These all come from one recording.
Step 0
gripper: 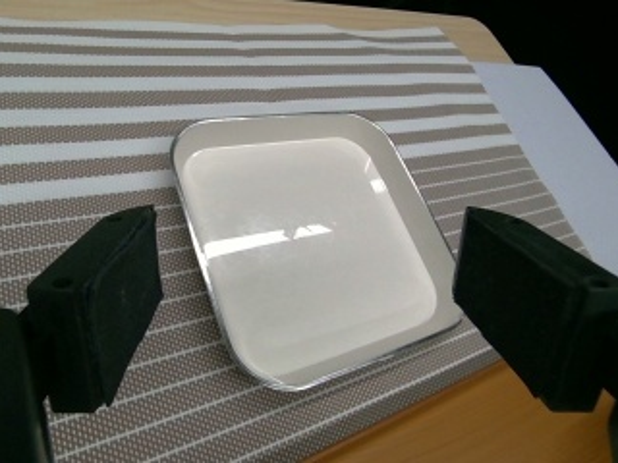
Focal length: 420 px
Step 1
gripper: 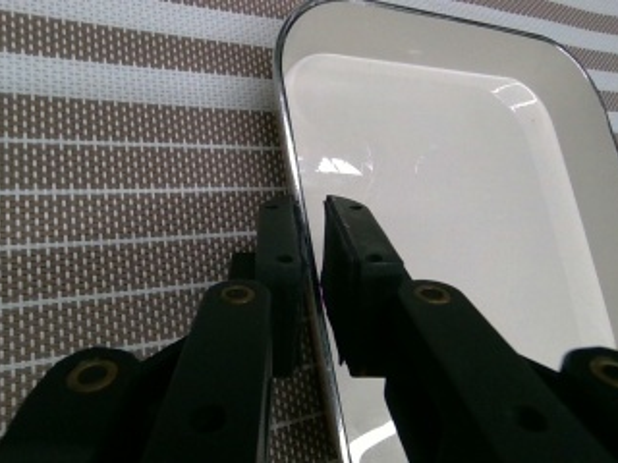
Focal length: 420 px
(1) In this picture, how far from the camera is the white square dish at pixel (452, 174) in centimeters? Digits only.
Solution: 15.5
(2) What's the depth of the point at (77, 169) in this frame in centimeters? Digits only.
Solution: 9.6
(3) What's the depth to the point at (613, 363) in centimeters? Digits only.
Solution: 5.7
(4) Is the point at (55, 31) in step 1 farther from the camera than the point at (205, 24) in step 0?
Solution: no
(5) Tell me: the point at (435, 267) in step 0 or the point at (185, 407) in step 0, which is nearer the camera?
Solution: point at (185, 407) in step 0
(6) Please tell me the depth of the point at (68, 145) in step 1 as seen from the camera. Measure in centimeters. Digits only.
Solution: 9.6
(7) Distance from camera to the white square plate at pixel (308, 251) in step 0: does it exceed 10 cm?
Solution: yes
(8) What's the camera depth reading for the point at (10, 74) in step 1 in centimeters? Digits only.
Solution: 9.4
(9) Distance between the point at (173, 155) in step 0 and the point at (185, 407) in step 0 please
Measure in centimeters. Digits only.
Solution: 12.2
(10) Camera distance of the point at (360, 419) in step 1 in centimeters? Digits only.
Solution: 11.0
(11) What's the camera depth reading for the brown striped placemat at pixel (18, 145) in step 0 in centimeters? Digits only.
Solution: 19.9
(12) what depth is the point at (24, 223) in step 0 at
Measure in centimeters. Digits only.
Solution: 18.3
